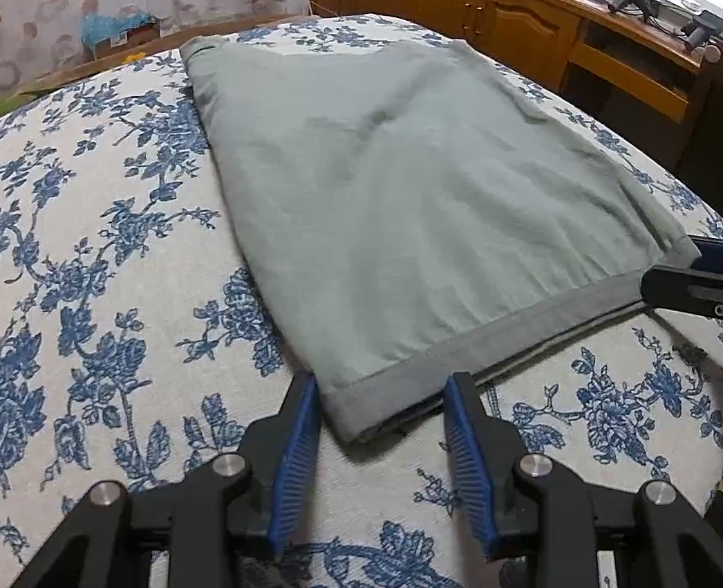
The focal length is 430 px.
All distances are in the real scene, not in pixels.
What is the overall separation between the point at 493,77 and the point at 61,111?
344 mm

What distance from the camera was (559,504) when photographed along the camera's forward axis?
64 mm

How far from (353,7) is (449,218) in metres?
1.966

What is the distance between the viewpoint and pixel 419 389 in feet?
0.408

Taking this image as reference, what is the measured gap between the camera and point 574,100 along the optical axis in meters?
1.158

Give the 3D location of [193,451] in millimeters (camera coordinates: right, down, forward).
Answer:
(-51, 48, 116)

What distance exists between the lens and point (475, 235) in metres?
0.171

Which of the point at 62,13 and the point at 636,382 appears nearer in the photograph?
the point at 636,382

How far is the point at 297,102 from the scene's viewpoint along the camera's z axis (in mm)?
220

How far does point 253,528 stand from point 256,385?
0.071 metres

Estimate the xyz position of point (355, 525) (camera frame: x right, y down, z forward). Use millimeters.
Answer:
(-2, 65, 107)

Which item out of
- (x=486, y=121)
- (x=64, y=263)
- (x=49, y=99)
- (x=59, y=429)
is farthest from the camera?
(x=49, y=99)

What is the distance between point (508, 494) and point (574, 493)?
0.51 inches

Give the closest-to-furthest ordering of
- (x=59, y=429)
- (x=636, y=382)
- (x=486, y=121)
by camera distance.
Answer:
(x=59, y=429) < (x=636, y=382) < (x=486, y=121)

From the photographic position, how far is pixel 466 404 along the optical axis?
4.04 inches

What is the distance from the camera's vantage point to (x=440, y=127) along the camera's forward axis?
0.228 metres

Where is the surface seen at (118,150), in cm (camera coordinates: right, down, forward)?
(-14.7, -8.3, 21.3)

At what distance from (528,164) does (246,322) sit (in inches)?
6.35

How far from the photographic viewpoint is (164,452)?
4.52 inches

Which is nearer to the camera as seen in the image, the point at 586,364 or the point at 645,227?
the point at 586,364

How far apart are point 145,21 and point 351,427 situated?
1992 mm

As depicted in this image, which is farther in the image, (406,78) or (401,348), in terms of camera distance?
(406,78)

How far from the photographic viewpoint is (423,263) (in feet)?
0.526
